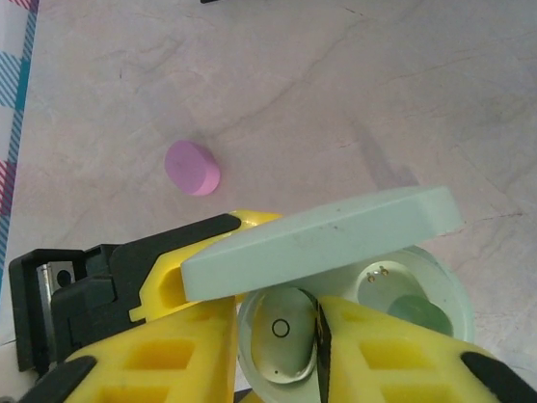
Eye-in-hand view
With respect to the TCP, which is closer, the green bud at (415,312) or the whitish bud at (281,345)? the whitish bud
